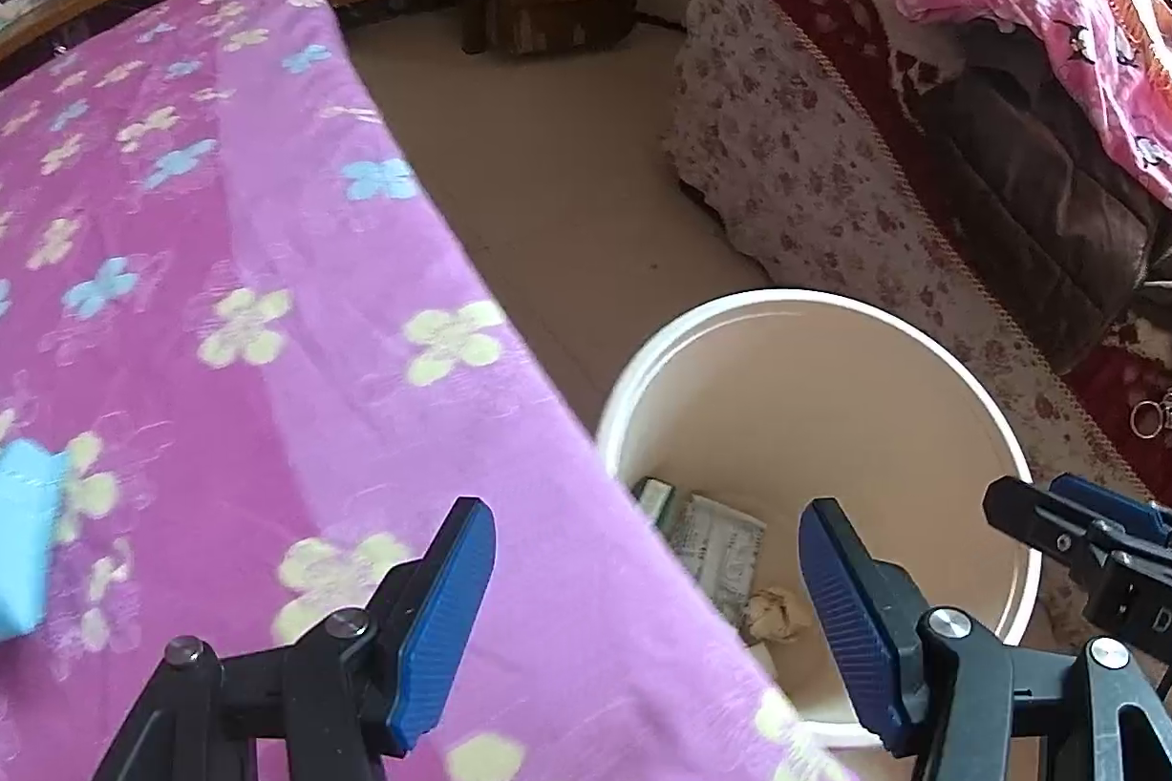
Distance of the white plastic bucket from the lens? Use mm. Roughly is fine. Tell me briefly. The camera sees the white plastic bucket at a depth of 419 millimetres.
